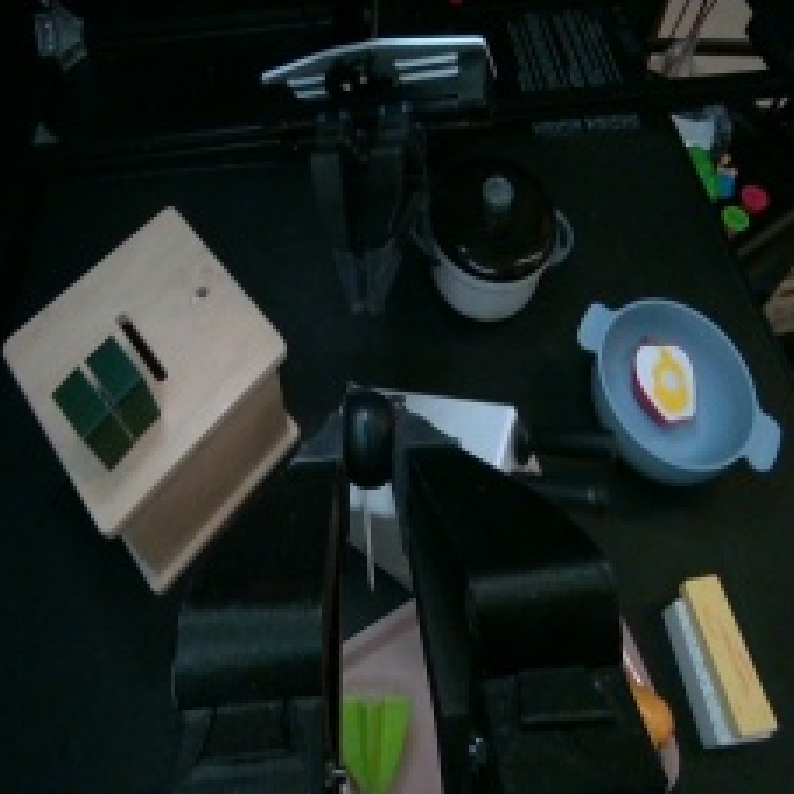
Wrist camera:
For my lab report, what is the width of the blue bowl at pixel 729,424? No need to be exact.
5 inches

